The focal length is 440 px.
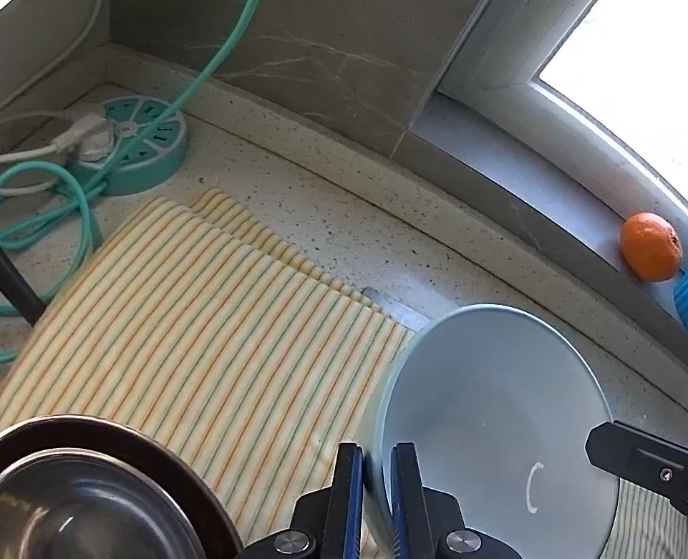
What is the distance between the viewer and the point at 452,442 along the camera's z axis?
0.155 meters

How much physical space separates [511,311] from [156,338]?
0.207 metres

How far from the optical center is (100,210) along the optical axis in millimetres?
333

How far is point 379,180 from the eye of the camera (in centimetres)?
41.2

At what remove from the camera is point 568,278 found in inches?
15.90

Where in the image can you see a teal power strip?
[142,142]

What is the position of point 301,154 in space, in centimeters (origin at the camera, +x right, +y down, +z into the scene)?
(-4.3, -12.4, 42.3)

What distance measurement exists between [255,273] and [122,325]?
0.329 ft

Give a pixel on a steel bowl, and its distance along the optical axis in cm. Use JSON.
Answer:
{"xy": [78, 525], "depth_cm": 14.8}

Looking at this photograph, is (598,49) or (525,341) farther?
(598,49)

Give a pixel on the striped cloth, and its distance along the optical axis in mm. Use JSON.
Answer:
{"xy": [214, 325], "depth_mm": 275}

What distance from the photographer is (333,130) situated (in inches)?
16.00

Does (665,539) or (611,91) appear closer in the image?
(665,539)

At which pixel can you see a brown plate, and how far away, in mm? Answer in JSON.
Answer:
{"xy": [203, 497], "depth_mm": 154}

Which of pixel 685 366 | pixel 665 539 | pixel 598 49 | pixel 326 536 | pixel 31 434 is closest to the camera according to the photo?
pixel 326 536

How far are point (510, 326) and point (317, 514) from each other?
0.341ft

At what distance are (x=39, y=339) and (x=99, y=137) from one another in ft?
0.585

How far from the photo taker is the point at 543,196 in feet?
1.309

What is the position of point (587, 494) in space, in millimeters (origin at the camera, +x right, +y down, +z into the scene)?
(97, 83, 141)

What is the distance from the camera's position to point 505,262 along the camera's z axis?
0.417 meters

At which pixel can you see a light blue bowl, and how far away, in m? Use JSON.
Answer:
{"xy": [493, 425], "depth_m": 0.161}

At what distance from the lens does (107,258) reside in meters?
0.268
